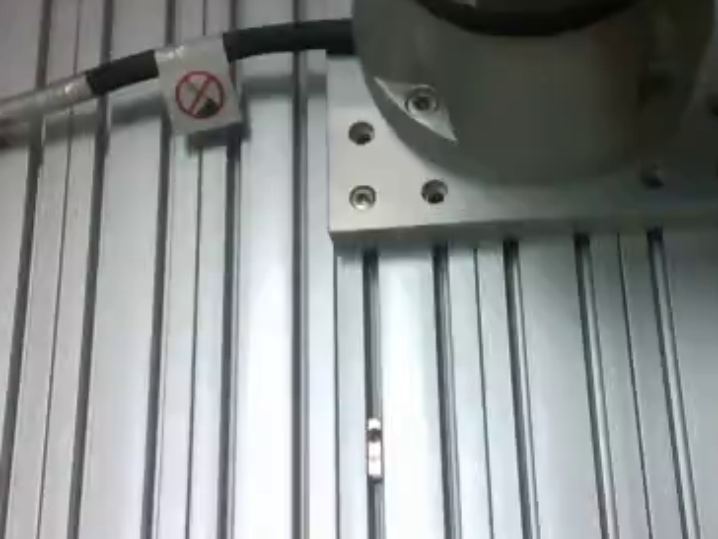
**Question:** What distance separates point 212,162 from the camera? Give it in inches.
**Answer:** Close to 21.2in.

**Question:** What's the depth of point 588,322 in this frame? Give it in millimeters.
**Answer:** About 487mm from the camera.

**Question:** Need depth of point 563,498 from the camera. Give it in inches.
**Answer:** It's roughly 18.2in from the lens.

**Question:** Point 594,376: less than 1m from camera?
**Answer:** Yep

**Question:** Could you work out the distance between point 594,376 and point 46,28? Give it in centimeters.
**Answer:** Just about 30.9cm.

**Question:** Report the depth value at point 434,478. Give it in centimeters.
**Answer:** It's 47.1cm away.

